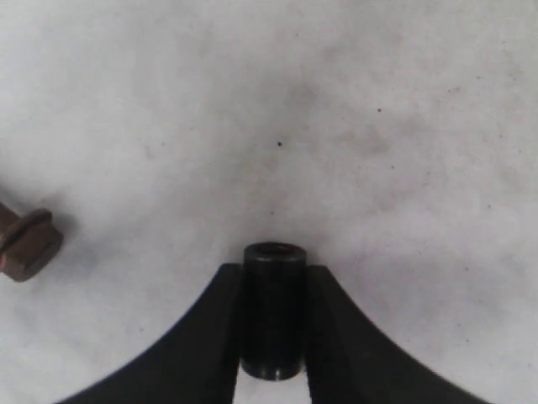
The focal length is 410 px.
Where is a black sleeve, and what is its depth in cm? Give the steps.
Location: (274, 325)
Endpoints: (271, 380), (275, 242)
Size in pixels = √((275 − 271)² + (380 − 242)²) = 138 px
Actual size ≈ 3.6 cm
Distance = focal length × actual size ÷ size in pixels = 410 × 3.6 ÷ 138 = 10.7 cm
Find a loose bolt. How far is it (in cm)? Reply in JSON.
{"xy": [26, 245], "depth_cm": 10.4}
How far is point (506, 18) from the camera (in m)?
0.122
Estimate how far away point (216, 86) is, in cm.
11.6
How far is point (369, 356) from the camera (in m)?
0.073
